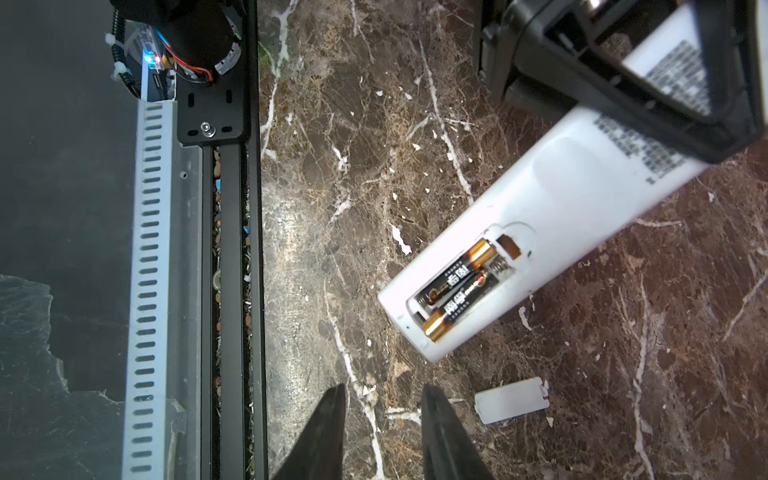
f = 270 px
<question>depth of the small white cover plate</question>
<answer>238 mm.</answer>
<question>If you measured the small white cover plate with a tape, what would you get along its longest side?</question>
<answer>67 mm.</answer>
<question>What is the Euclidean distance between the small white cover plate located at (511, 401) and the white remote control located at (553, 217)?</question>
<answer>189 mm.</answer>
